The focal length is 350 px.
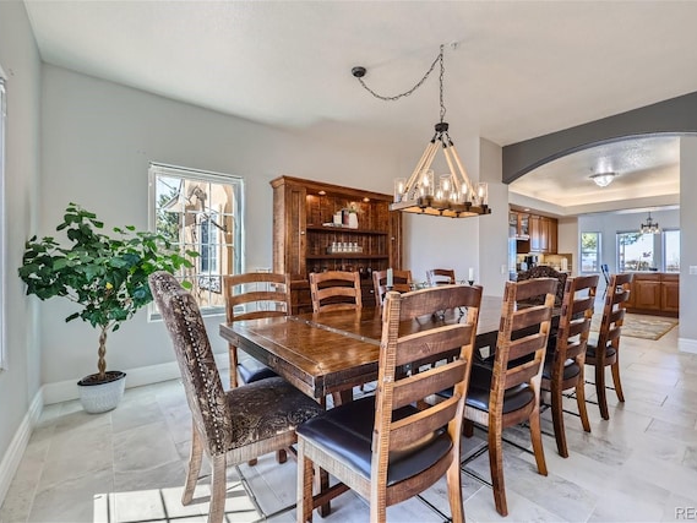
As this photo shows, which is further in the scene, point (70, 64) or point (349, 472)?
point (70, 64)

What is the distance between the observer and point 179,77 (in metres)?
3.07

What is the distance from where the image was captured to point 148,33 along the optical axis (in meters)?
2.49

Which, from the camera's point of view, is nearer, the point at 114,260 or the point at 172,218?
the point at 114,260

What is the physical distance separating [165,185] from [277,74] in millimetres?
1589

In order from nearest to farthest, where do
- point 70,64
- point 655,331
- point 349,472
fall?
point 349,472
point 70,64
point 655,331

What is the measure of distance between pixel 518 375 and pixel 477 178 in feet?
10.8

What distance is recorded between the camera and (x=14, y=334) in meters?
2.10

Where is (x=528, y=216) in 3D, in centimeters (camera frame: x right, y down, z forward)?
(426, -107, 804)

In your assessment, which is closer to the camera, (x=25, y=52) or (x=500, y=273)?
(x=25, y=52)

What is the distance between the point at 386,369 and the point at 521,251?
8104mm

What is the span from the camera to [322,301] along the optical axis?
131 inches

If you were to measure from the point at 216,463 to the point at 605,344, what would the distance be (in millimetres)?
2646

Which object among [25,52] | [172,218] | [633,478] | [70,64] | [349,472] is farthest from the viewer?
[172,218]

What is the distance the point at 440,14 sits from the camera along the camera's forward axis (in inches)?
87.0

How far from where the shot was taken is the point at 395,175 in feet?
17.6

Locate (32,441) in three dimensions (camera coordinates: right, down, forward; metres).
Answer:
(-2.04, 1.17, 2.33)

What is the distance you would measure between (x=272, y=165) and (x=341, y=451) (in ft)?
11.6

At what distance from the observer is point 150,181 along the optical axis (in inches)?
135

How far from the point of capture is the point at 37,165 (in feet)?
9.15

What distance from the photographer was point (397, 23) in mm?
2318

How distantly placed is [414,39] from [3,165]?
259cm

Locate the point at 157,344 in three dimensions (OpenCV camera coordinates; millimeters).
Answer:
(-1838, 806, 3431)
